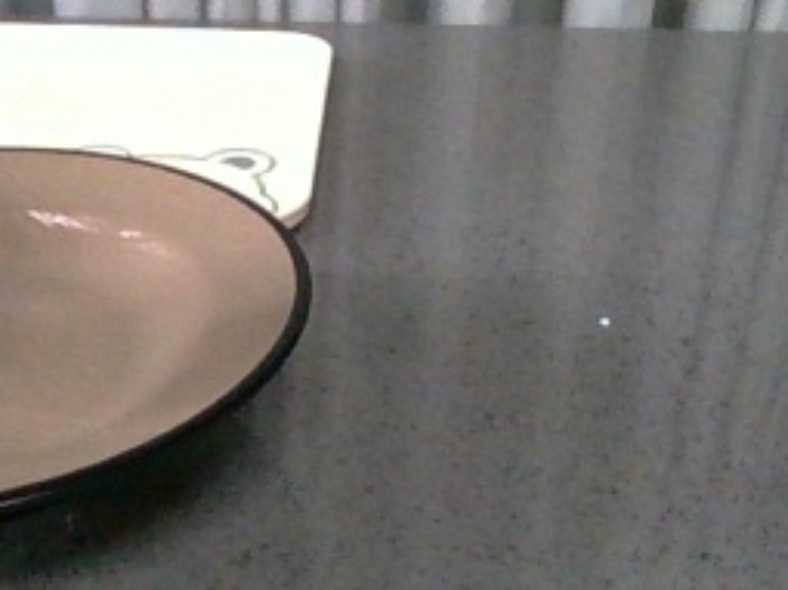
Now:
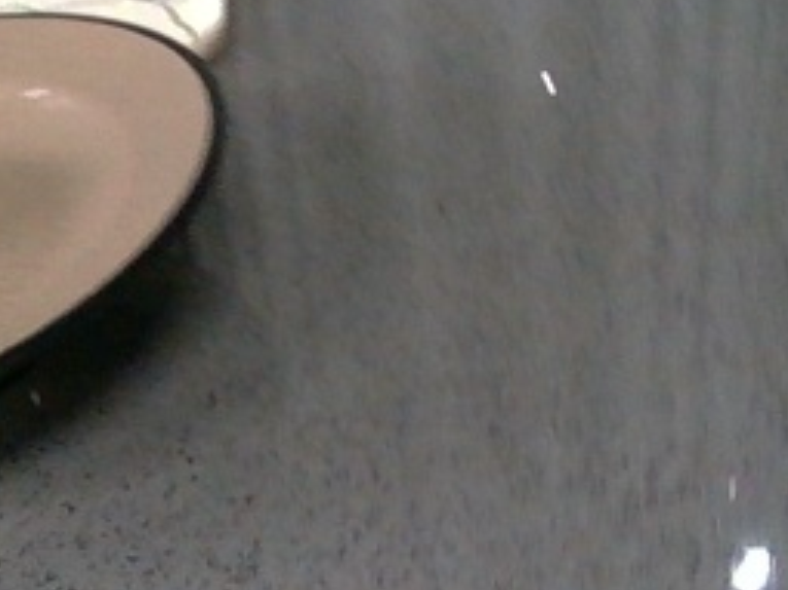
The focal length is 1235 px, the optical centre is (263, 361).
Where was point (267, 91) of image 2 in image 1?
[338, 274]
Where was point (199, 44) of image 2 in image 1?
[283, 218]
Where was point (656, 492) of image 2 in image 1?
out of view
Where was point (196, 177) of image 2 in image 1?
[278, 349]
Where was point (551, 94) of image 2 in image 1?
[606, 332]
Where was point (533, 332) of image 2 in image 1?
[561, 555]
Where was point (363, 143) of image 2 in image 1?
[422, 343]
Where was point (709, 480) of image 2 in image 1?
out of view
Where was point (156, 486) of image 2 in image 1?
out of view
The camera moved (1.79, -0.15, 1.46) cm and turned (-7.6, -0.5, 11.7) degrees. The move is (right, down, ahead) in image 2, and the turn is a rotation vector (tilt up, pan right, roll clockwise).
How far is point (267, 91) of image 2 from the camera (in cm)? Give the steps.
Match in image 1: (338, 274)
Lens distortion: small
Corrected for the turn = (338, 274) rotated by (7.6, 0.5, -11.7) degrees = (314, 93)
Shift in x = 314 − 267 = 47 px
Pixels from centre = 314 − 263 = 51 px
Depth = (focal length × move right − pixels from centre × move ahead) ÷ shift = (1235 × 1.79 − 51 × 1.46) ÷ 47 = (2210.65 − 74.46) ÷ 47 = 2136.19 ÷ 47 = 45.5 cm
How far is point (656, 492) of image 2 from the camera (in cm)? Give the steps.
Match in image 1: out of view, so can't triangulate
Depth by eye ≈ 27.5 cm
